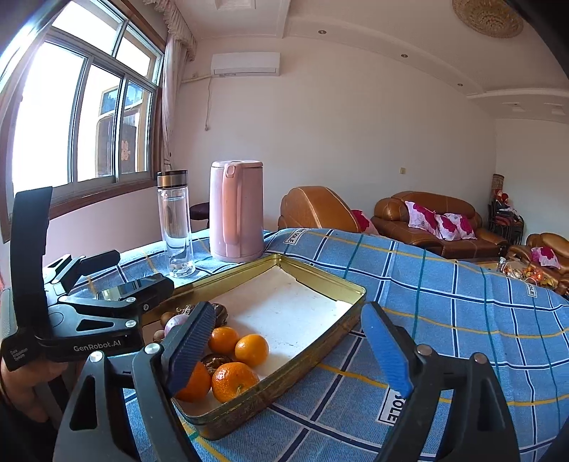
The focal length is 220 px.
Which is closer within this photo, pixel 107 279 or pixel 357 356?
pixel 357 356

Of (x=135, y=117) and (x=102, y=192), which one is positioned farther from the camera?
(x=135, y=117)

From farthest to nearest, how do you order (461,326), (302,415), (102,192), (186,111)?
1. (186,111)
2. (102,192)
3. (461,326)
4. (302,415)

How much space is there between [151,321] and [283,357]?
195 millimetres

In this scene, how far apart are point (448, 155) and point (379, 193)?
1480 millimetres

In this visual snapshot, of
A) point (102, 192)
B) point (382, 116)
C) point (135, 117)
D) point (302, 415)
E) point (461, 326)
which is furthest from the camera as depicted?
point (382, 116)

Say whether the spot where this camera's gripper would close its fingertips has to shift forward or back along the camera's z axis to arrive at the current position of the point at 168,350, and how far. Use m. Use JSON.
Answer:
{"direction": "back", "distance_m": 0.055}

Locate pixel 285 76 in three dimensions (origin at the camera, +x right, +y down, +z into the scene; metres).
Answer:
(-0.019, -2.009, 2.036)

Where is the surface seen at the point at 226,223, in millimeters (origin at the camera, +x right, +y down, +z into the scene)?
(-117, -41, 414)

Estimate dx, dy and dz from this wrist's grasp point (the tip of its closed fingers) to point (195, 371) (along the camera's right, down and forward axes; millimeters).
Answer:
(-83, 76, 28)

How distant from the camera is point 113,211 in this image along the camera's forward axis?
46.85 inches

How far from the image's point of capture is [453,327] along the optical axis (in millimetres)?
268

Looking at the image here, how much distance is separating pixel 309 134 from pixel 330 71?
37.04 inches

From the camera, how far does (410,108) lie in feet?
7.425

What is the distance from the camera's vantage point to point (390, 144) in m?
2.431

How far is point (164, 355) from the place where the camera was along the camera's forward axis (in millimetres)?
71

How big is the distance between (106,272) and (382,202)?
2791 millimetres

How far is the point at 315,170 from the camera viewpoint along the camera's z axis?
8.161 ft

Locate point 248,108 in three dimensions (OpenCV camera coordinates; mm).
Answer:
(-451, -1582, 2148)

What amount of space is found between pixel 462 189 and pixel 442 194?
531 millimetres

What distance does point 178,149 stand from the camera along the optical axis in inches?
87.13

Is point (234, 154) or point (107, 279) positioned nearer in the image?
point (107, 279)

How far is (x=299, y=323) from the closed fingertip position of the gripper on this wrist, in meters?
0.186

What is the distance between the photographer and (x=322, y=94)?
2.162 m

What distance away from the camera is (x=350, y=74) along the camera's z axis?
6.797 ft

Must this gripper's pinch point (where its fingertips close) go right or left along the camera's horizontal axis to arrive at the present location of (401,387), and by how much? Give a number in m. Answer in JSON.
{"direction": "right", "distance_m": 0.045}

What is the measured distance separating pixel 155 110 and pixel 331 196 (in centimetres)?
197.9
